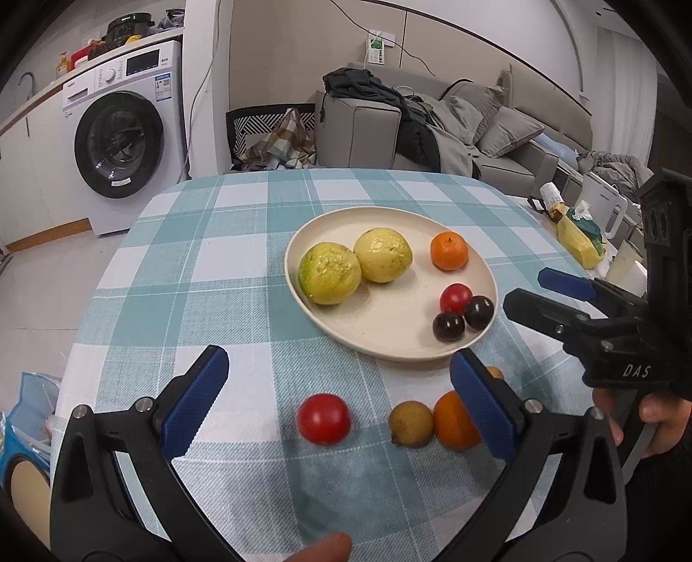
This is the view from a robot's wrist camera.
Question: Suppose a life-size photo of the large green-yellow bumpy fruit at (328, 270) is scaled to the real-world size of the small dark purple round fruit at (448, 324). Does it get enlarged? Format: JSON
Answer: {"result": "no"}

Question: Which way would a fan aimed from the small dark purple round fruit at (448, 324) at the large green-yellow bumpy fruit at (328, 270) push the air, right or left as seen by the camera? Format: JSON
Answer: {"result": "left"}

Question: If the photo were cut vertically halfway between the large green-yellow bumpy fruit at (328, 270) and the small dark purple round fruit at (448, 324), would the large green-yellow bumpy fruit at (328, 270) be on the left or right piece? Format: JSON
Answer: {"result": "left"}

Question: Is the large green-yellow bumpy fruit at (328, 270) less likely than the small dark purple round fruit at (448, 324) to fit entirely within the robot hand? Format: JSON
Answer: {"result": "yes"}

